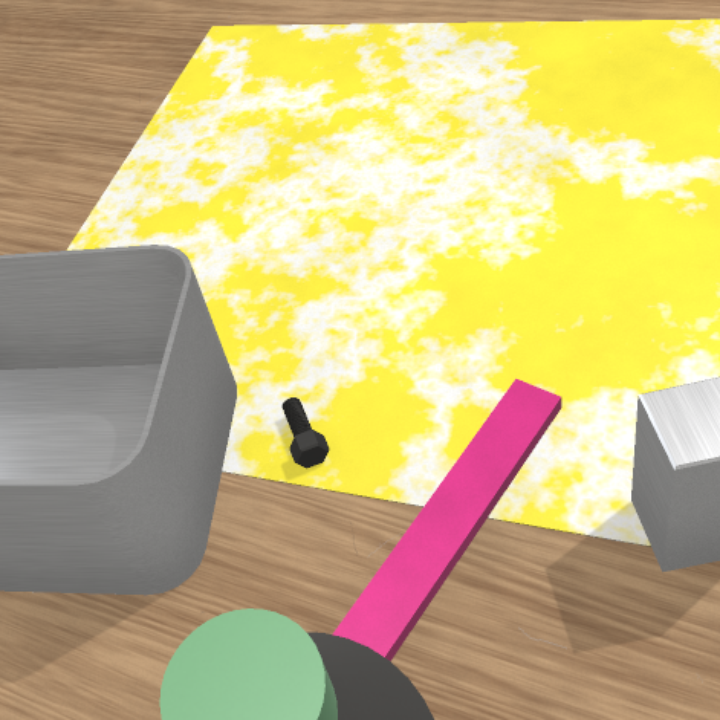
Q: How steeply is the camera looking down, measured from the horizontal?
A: 49°
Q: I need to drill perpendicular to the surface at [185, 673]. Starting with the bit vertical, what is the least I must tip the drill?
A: 0°
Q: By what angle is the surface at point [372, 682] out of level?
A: 57°
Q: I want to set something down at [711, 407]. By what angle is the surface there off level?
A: 0°
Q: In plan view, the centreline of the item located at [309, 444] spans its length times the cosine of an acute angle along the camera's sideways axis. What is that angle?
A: 70°
